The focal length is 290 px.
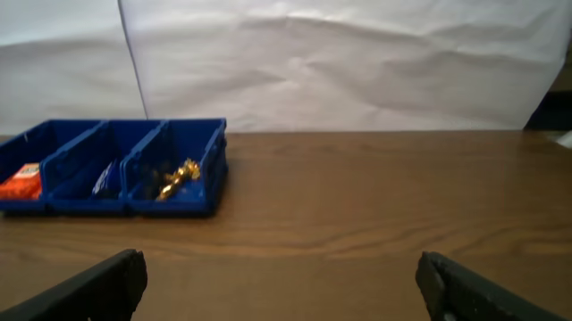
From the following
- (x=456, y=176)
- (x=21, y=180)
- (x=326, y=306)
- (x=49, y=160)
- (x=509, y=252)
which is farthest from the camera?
(x=456, y=176)

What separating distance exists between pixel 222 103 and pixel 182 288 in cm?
38.4

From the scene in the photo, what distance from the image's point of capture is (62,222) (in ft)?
1.238

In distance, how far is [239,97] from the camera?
57.9 cm

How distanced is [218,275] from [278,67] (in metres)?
0.391

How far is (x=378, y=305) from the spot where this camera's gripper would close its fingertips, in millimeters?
218

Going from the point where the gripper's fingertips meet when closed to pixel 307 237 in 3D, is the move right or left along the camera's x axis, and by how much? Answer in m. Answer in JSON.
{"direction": "right", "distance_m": 0.027}

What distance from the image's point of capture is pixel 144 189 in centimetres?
38.2

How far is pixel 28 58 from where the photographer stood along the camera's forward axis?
0.544m

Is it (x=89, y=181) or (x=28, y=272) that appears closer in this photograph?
(x=28, y=272)

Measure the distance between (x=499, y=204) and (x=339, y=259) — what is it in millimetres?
253

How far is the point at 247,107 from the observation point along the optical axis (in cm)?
58.9

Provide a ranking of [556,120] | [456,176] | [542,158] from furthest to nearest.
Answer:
[556,120] > [542,158] > [456,176]

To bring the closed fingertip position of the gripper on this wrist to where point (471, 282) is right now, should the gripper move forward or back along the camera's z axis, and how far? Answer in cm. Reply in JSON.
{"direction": "back", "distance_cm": 2.5}

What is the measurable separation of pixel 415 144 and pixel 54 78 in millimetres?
708

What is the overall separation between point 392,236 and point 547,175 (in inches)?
12.55

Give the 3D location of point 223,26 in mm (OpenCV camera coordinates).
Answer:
(-107, -242, 514)

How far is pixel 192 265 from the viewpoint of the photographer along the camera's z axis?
315 millimetres

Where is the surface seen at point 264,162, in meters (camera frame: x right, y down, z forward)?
(-0.034, -0.001, 0.510)

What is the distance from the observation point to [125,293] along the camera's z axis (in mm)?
86

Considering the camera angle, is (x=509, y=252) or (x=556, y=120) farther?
(x=556, y=120)

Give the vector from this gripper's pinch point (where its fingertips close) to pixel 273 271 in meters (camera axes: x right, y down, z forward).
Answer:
(-0.011, 0.083, 0.207)

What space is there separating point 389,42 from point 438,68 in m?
0.111

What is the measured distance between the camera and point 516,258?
31.7 cm

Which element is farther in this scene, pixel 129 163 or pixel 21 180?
pixel 21 180

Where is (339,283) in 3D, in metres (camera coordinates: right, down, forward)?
(0.055, 0.121, 0.293)

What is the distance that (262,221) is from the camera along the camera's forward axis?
37.6 cm
